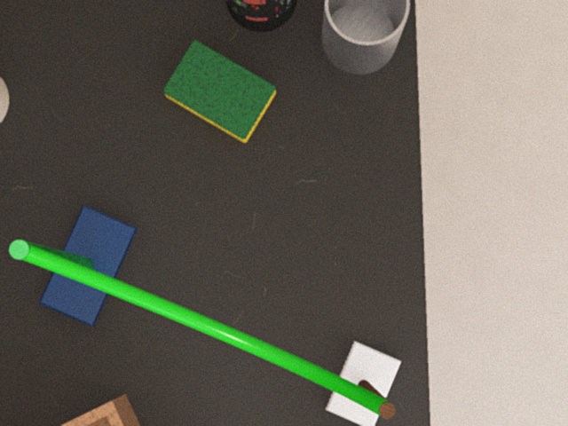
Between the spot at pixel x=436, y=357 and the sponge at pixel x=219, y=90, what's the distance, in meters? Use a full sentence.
The segment joining the spot at pixel x=436, y=357 and the sponge at pixel x=219, y=90 has a length of 1.05 m.

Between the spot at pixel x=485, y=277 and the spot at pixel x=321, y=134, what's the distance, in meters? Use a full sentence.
The segment joining the spot at pixel x=485, y=277 and the spot at pixel x=321, y=134 has a length of 0.99 m.

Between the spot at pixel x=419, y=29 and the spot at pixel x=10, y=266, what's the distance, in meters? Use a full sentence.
The segment joining the spot at pixel x=419, y=29 and the spot at pixel x=10, y=266 has a length of 1.19 m.

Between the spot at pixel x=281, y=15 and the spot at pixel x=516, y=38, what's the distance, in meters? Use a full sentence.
The segment joining the spot at pixel x=281, y=15 and the spot at pixel x=516, y=38 has a length of 1.09 m.

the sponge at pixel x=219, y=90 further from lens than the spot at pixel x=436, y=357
no

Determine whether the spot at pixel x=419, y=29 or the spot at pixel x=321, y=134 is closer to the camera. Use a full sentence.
Looking at the spot at pixel x=419, y=29 and the spot at pixel x=321, y=134, the camera sits closer to the spot at pixel x=321, y=134.

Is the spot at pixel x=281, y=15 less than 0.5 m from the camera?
no

